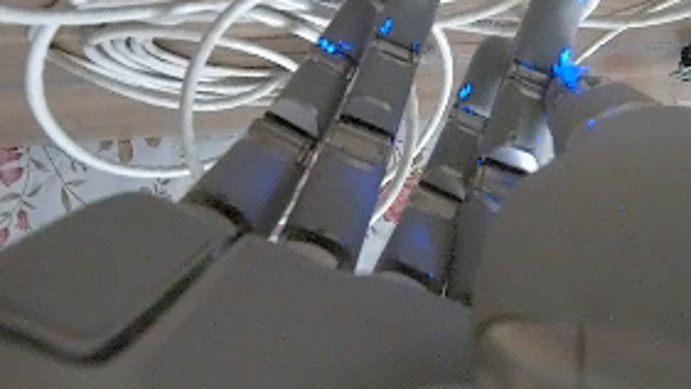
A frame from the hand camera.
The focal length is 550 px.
Input: If I'm looking through this camera, how far away is pixel (x=165, y=183)?
Output: Approximately 0.672 m
Input: Measured from the camera, is pixel (x=151, y=210) farther than pixel (x=537, y=89)? (Y/N)
Output: N
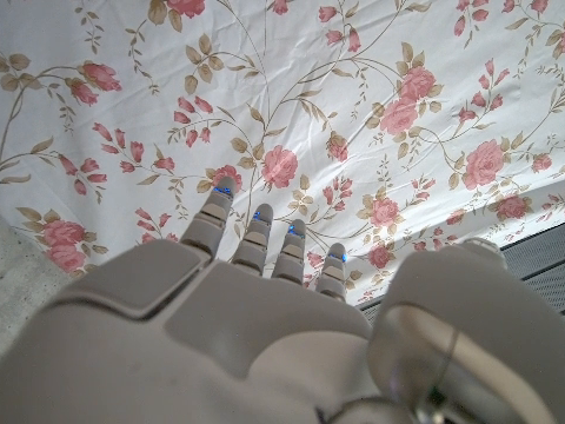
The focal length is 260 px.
Input: If I'm looking through this camera, how far away is pixel (x=42, y=176)?
Output: Approximately 0.392 m
Input: Measured from the camera, is pixel (x=337, y=152) farther than pixel (x=112, y=74)? (Y/N)
Output: Y
